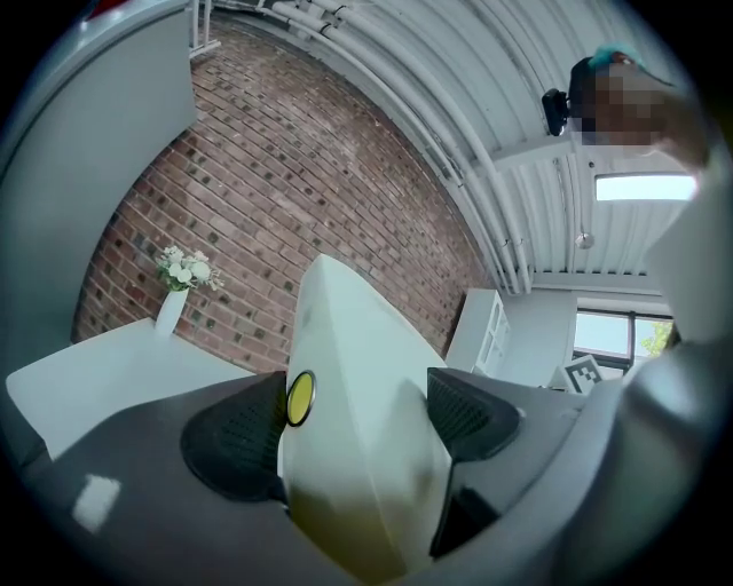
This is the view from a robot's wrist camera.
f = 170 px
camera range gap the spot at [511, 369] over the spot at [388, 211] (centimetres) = 63.0
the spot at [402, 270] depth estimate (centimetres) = 107.1
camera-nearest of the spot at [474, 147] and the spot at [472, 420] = spot at [472, 420]
